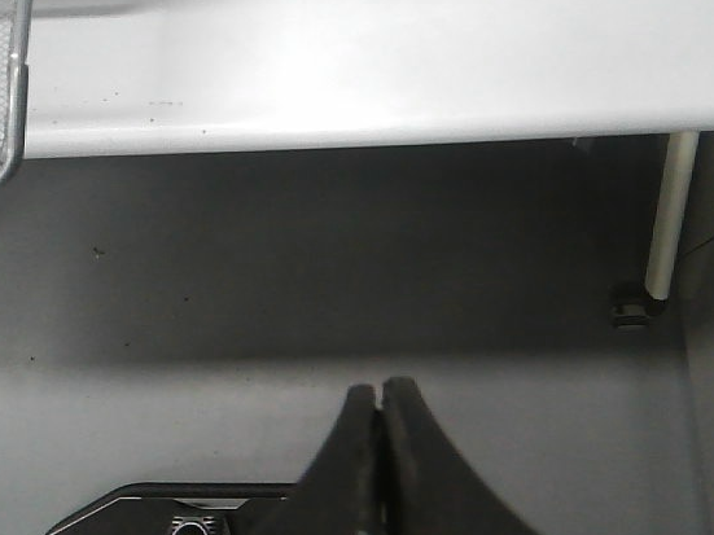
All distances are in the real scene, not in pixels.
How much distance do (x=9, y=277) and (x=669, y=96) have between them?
1.094 metres

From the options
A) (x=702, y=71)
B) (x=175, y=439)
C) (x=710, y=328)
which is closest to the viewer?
(x=702, y=71)

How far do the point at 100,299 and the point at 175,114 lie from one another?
801mm

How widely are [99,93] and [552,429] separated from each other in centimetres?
87.1

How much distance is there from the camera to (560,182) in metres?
1.125

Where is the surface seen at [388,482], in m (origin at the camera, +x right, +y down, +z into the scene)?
(0.005, 0.032, 0.094)

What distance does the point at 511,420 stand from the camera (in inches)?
40.68

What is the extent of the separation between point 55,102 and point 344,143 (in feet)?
0.587

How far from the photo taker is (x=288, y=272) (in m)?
1.105

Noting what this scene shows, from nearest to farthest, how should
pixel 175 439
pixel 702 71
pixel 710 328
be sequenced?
pixel 702 71 → pixel 710 328 → pixel 175 439

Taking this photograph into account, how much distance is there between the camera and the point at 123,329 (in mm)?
1093

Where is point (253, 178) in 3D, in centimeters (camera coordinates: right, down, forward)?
(-18.6, -16.1, 114.9)

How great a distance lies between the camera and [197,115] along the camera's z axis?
0.390 metres

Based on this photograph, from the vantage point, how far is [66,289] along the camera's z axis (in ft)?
3.658

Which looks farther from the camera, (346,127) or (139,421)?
(139,421)

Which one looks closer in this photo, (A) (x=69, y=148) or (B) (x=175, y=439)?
(A) (x=69, y=148)

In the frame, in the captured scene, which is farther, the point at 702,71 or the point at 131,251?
the point at 131,251

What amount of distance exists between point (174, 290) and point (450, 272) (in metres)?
0.475

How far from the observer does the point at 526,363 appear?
3.457 ft

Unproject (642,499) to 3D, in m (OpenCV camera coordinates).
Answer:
(0.447, 0.363, 0.989)

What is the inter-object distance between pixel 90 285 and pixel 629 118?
38.38 inches

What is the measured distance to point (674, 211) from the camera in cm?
94.6

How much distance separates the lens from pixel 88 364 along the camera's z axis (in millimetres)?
1083
